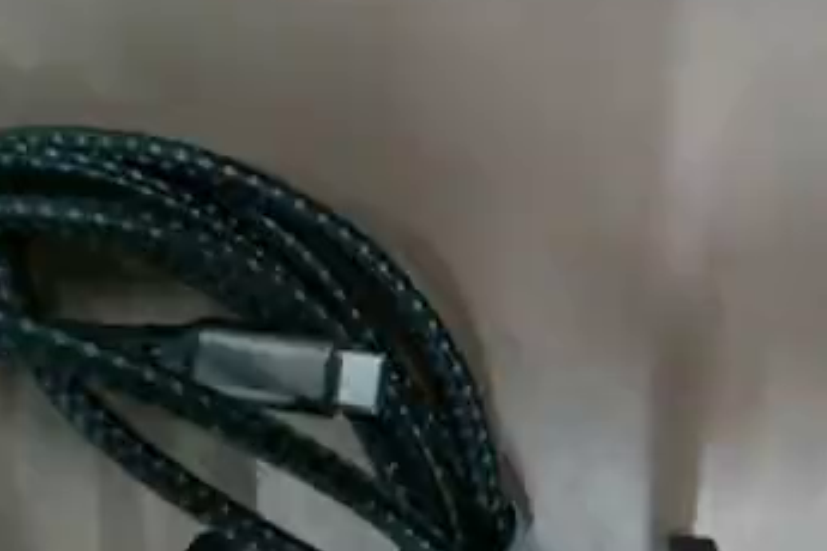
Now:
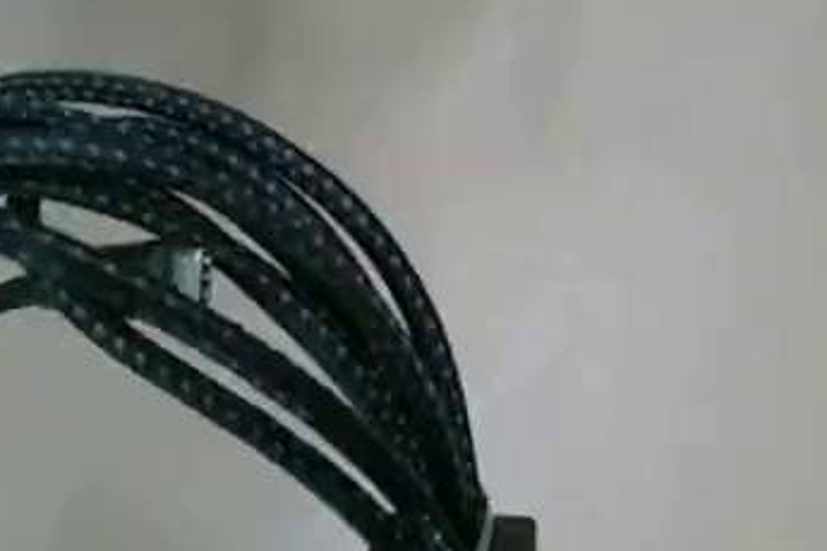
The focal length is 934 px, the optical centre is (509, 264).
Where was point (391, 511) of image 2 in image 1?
on the gripper
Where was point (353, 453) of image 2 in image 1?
moved
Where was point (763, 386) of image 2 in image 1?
out of view
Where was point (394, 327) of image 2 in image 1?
moved
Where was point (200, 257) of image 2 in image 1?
moved
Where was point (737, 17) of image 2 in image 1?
out of view
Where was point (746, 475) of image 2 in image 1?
out of view
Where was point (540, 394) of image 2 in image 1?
out of view
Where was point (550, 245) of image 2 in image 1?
out of view
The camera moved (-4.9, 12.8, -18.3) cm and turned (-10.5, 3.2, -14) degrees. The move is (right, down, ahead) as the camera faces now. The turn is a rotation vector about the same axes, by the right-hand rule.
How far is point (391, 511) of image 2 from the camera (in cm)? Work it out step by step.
Match in image 1: it moves with the camera, so can't triangulate
Estimated depth ≈ 15.2 cm
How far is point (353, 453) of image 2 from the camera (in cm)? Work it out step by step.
Match in image 1: it moved, so can't triangulate
Estimated depth ≈ 14.9 cm
